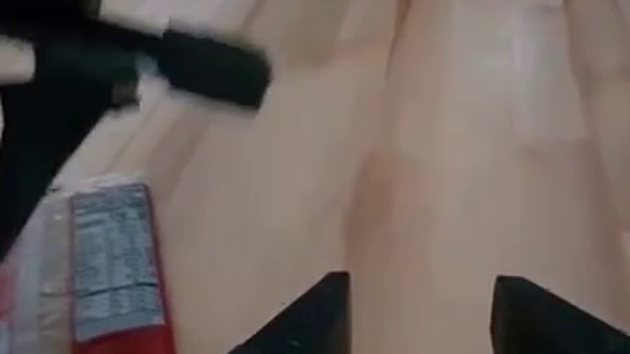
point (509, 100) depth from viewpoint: 374 mm.
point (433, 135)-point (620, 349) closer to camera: Point (620, 349).
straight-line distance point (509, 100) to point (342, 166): 121 mm.
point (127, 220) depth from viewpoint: 329 mm.
